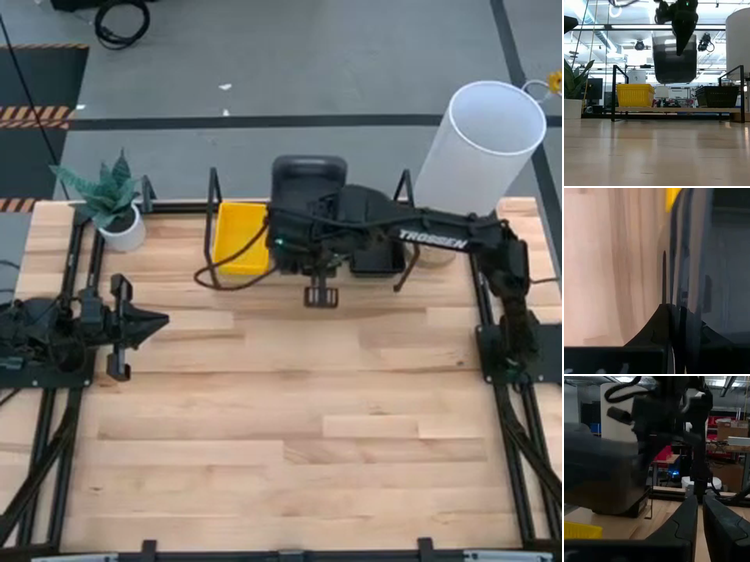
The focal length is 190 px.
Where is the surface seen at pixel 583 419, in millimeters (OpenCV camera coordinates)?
(-1778, -1238, 4957)

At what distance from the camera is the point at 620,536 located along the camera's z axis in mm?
464

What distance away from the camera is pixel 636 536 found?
515 mm

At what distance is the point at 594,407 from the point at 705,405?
4821mm

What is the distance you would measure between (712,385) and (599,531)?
4691 millimetres

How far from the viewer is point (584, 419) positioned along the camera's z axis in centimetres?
494.8

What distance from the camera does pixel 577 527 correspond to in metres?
0.352

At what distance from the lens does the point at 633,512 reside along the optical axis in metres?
0.571

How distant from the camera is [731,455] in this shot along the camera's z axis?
2.625 m

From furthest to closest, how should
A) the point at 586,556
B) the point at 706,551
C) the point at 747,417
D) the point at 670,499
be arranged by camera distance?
the point at 747,417
the point at 670,499
the point at 706,551
the point at 586,556

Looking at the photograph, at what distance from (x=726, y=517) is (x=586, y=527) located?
32.5cm

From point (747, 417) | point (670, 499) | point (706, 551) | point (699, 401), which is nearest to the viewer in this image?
point (706, 551)

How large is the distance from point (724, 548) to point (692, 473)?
2.138ft

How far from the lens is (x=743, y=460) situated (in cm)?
259.0

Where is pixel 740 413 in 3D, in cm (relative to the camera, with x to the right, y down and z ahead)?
(209.3, -140.8, 443.7)

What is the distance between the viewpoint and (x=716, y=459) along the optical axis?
269.8cm

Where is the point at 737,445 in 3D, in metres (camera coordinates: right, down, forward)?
(0.969, -0.279, 2.130)

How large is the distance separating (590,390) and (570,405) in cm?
63.0

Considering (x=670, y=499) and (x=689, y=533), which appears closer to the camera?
(x=689, y=533)

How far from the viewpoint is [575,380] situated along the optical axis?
504.1 centimetres

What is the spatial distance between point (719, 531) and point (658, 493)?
77.3 cm

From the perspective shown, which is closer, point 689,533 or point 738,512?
point 689,533

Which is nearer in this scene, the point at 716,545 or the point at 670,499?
the point at 716,545
